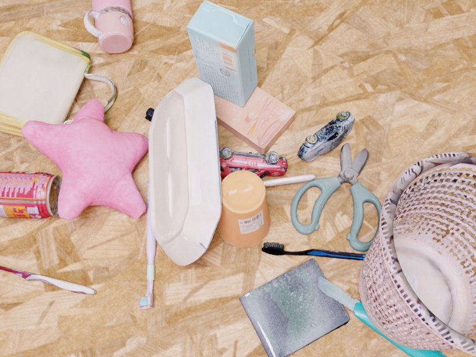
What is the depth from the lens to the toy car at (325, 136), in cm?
79.9
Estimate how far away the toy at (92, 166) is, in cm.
76.4
